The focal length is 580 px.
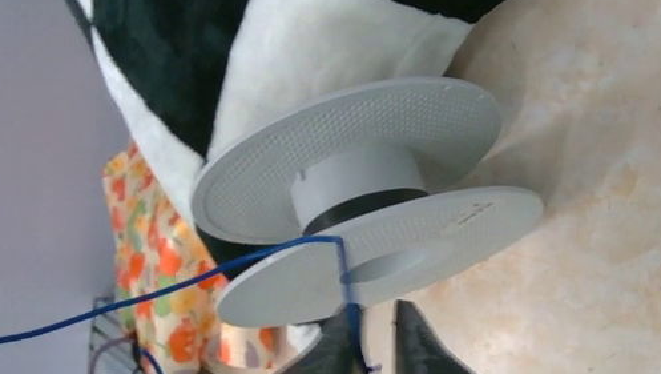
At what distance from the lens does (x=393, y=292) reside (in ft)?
1.328

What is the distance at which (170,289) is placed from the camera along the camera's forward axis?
1.818 ft

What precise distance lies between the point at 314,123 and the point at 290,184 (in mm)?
66

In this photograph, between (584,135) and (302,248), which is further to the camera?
(584,135)

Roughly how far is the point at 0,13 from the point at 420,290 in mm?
639

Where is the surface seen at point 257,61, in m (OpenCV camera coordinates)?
(-0.042, -0.073, 0.354)

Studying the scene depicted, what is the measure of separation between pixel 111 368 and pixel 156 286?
0.985 feet

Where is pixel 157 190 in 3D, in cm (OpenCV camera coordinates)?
(-19.2, 0.6, 67.0)

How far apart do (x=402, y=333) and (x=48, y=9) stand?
2.690 ft

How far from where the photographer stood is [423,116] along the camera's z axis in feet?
1.049

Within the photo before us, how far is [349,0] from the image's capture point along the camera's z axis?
1.064ft

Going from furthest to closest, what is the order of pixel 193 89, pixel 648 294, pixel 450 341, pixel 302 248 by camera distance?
pixel 450 341 > pixel 193 89 > pixel 648 294 > pixel 302 248

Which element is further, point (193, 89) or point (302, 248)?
point (193, 89)

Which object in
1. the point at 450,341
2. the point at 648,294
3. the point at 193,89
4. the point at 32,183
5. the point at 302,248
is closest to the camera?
the point at 302,248

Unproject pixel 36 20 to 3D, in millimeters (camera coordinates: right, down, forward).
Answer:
(-371, -209, 791)

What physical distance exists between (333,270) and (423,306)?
0.158 m

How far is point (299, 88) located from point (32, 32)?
0.576 metres

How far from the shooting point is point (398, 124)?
0.321 m

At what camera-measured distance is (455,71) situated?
43.4 cm

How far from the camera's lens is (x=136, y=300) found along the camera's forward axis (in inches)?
24.94

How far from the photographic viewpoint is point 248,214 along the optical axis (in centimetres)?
37.0

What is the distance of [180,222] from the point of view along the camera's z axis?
0.566 metres

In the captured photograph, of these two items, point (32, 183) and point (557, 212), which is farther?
point (32, 183)
